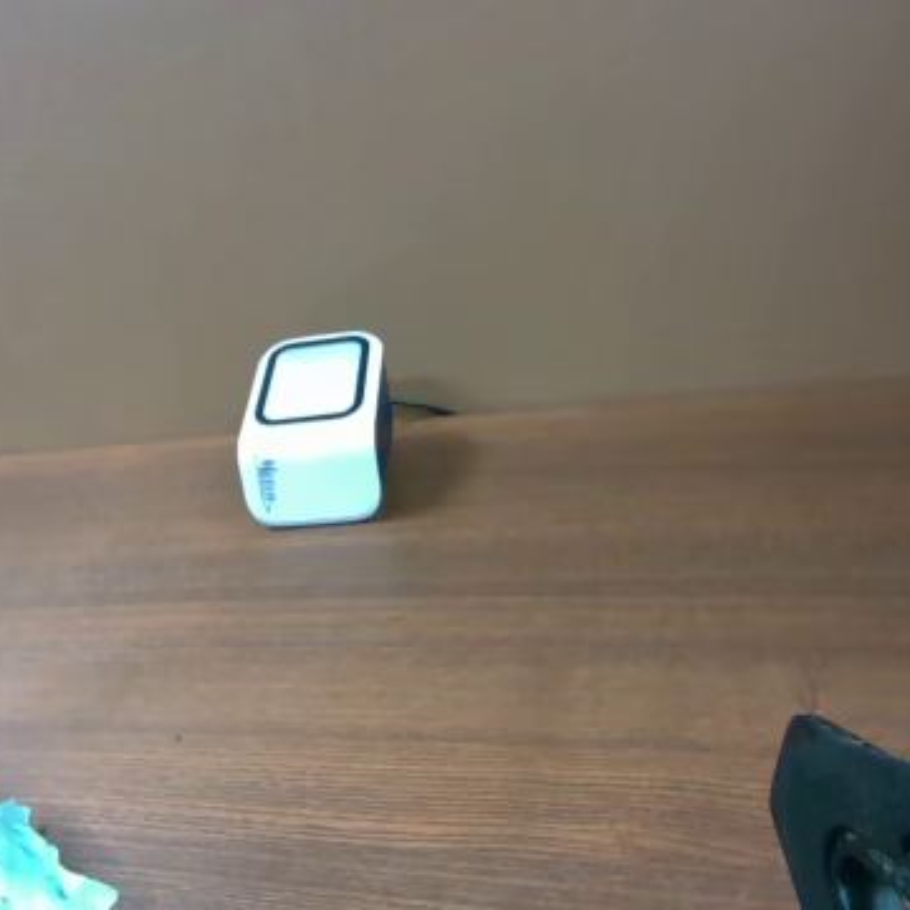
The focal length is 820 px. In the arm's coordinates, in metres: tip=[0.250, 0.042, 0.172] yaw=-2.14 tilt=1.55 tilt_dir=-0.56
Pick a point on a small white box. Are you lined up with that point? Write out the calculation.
Small white box: pixel (317, 425)
Going straight down, the gripper lands: below the image
Gap right in the image ≈ -0.064 m
Gap up in the image ≈ 0.392 m
Image right, in the arm's axes = (cos(yaw), sin(yaw)) = (cos(-2.14), sin(-2.14)) = (-0.539, -0.842)
Image up, in the arm's axes = (-sin(yaw), cos(yaw)) = (0.842, -0.539)
Move = gap right × image right + gap up × image up = -0.064 × (-0.539, -0.842) + 0.392 × (0.842, -0.539) = (0.365, -0.157) m
Target = tip + move = (0.250, 0.042) + (0.365, -0.157) = (0.615, -0.115) m
Distance to move = √(0.365² + (-0.157)²) = 0.397 m
Lined up (within 0.02 m)? 0.397 ≥ 0.02, so no
